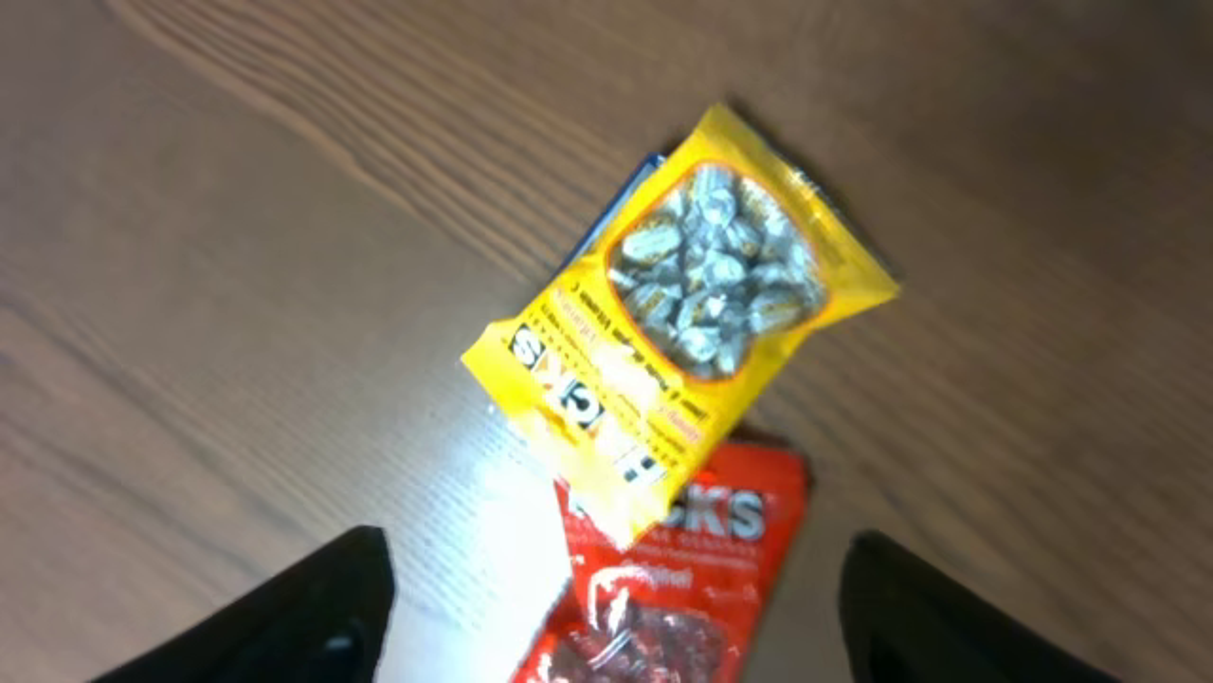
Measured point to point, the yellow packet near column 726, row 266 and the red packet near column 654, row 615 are 154 millimeters apart.
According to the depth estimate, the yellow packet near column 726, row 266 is 248 millimeters from the camera.
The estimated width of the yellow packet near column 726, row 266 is 93 millimeters.
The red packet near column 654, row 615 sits 268 millimeters from the camera.
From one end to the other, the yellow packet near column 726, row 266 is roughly 168 millimeters.
